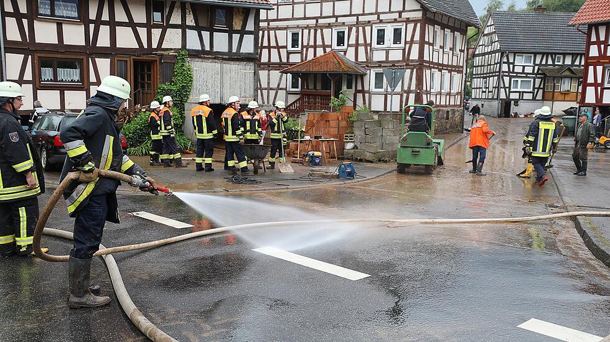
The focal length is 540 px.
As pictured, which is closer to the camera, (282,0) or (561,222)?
(561,222)

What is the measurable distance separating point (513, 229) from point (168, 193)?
5806 mm

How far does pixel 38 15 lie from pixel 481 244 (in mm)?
17810

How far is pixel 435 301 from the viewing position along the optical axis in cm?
554

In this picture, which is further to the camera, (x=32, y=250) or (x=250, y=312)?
(x=32, y=250)

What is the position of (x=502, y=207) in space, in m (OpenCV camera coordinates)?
(4.04, 0.74, 11.00)

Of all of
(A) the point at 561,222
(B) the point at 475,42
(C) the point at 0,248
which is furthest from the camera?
(B) the point at 475,42

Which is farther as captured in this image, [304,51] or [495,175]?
[304,51]

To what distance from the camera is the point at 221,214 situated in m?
9.52

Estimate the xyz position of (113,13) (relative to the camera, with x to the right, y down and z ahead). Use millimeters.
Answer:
(-7259, -5984, 20406)

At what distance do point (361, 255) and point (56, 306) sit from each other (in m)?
3.71

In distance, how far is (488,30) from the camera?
55.5 meters

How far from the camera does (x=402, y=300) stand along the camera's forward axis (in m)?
5.57

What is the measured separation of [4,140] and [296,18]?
2874cm

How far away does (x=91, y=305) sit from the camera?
512cm

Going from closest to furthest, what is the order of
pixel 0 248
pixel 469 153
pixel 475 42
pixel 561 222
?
pixel 0 248
pixel 561 222
pixel 469 153
pixel 475 42

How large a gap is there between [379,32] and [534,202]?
20.7m

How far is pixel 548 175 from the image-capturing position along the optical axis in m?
16.1

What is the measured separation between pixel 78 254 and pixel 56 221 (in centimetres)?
397

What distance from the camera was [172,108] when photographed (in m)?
20.8

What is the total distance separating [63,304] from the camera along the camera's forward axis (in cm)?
523

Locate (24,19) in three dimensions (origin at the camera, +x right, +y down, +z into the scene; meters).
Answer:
(-9.88, -5.34, 18.95)

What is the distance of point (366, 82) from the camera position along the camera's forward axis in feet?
103
